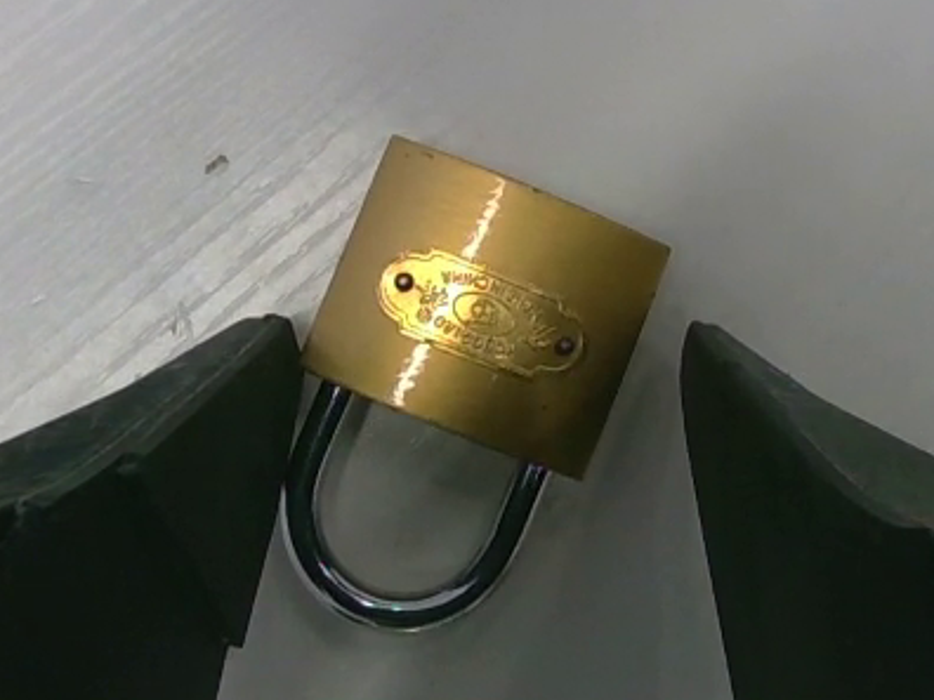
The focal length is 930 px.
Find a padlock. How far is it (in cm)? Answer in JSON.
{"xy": [489, 302], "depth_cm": 13.4}
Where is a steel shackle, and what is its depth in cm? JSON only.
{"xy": [390, 536], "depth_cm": 15.2}
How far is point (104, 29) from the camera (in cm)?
15.5
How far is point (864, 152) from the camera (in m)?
0.163
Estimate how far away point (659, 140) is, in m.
0.160
